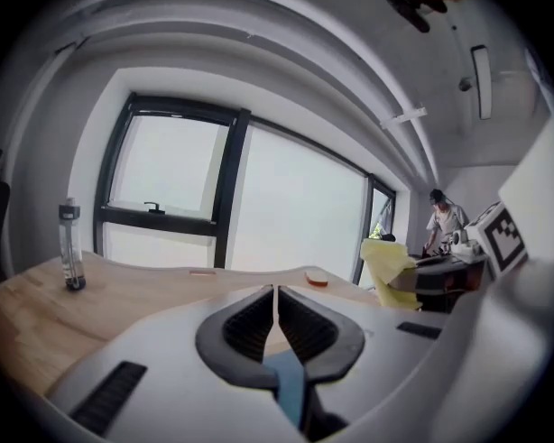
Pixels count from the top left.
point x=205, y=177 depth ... 866 mm.
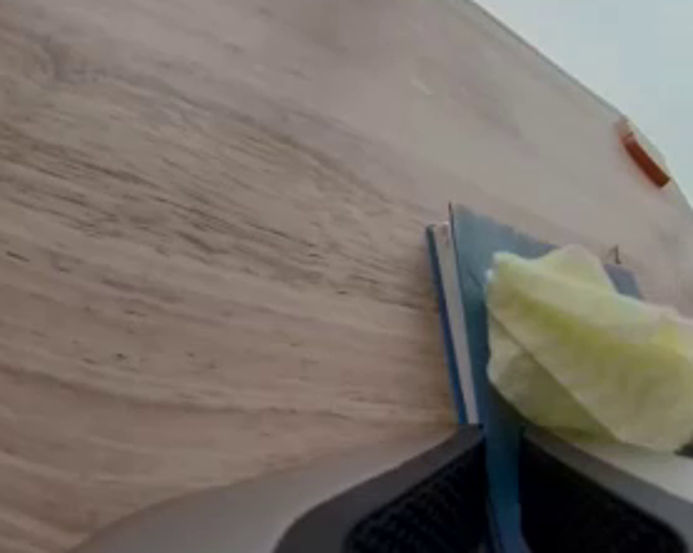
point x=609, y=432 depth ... 79 mm.
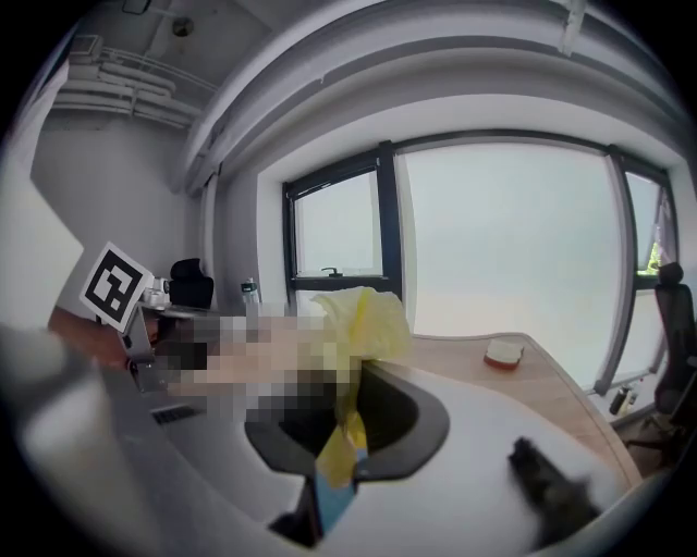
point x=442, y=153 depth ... 795 mm.
